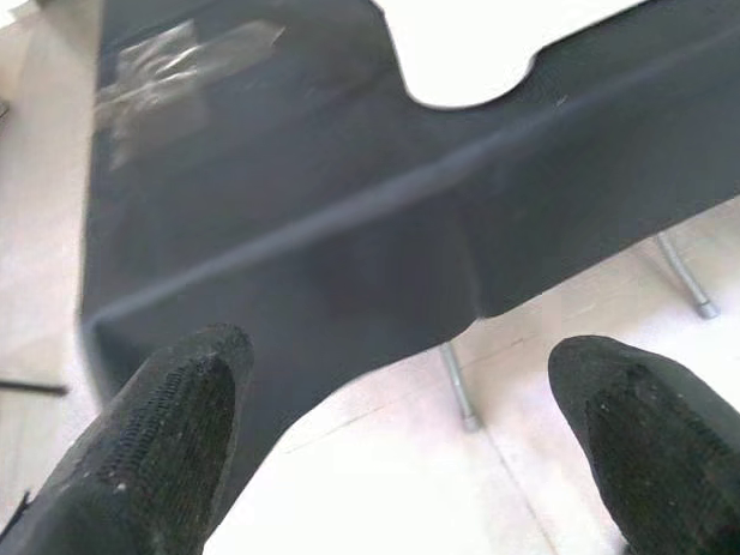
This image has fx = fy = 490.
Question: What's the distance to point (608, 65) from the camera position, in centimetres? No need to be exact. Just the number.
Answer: 21

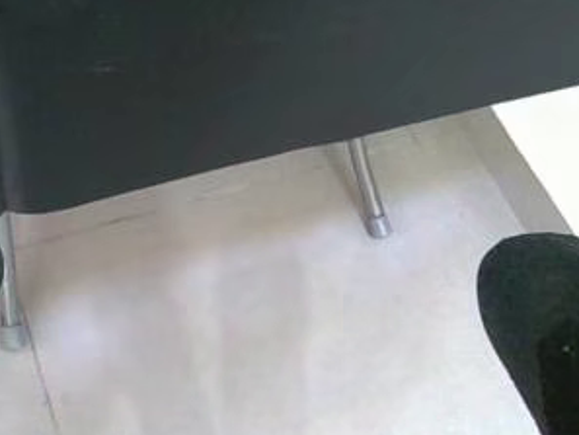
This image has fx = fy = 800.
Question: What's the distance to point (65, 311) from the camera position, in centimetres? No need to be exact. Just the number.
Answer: 83

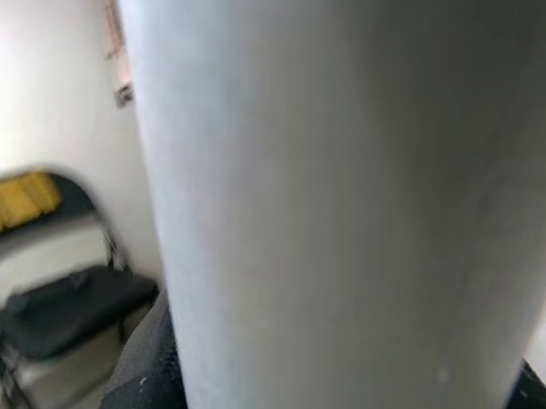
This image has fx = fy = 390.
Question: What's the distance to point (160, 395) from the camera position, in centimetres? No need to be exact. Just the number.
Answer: 6

